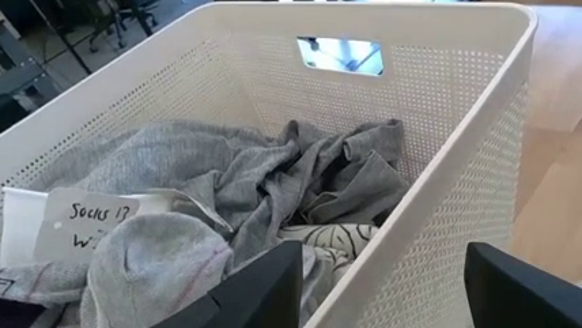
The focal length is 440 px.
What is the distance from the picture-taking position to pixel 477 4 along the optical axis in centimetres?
22.5

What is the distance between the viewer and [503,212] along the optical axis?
0.840 feet

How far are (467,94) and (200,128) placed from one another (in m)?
0.191

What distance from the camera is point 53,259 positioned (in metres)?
0.215

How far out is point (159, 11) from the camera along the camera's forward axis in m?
4.338

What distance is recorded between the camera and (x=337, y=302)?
0.129 metres

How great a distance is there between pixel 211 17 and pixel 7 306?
27.2cm

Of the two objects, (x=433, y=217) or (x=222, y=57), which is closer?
(x=433, y=217)

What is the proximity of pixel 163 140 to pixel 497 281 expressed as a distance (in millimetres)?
270

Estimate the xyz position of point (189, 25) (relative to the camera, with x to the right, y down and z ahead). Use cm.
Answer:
(-8.5, -11.8, 39.0)

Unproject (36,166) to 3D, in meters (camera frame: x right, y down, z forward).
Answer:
(-0.183, 0.003, 0.334)

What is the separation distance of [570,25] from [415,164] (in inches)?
16.90

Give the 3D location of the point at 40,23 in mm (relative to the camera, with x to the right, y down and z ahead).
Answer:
(-2138, -1194, 4019)

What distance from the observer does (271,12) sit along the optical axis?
1.118ft

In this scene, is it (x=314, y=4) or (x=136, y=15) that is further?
(x=136, y=15)

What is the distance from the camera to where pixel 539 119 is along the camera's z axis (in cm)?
46.4

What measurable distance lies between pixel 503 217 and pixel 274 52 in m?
0.216

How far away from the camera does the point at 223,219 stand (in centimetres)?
29.9

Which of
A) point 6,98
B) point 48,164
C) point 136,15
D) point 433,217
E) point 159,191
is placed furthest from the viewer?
point 136,15

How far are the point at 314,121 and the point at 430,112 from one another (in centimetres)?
11.4

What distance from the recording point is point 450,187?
174mm

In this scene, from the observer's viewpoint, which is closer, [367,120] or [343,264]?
[343,264]

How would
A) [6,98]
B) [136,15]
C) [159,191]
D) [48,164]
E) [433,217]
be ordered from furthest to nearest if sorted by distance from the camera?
[136,15], [6,98], [48,164], [159,191], [433,217]
